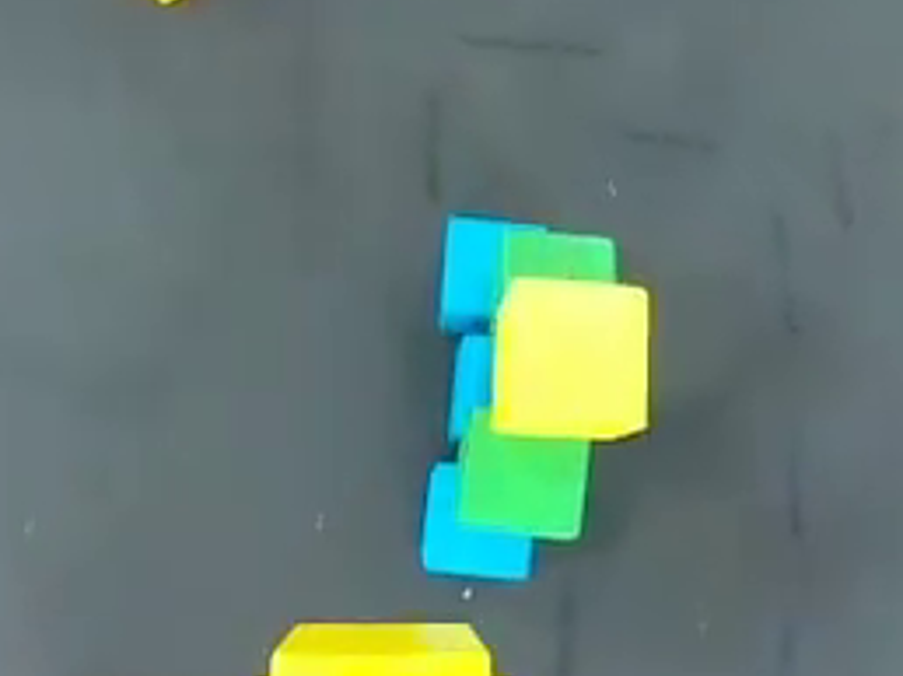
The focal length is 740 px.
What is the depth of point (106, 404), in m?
0.239
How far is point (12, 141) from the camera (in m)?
0.251
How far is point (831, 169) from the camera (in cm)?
24.3
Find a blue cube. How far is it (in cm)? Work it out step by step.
Pixel: (474, 236)
Endpoints: (482, 331), (496, 219)
Size in the image = sqrt((496 - 482)^2 + (331 - 219)^2) = 113 px
Real size ≈ 3.4 cm
Distance = focal length * real size / size in the image = 740 * 3.4 / 113 = 22.3 cm
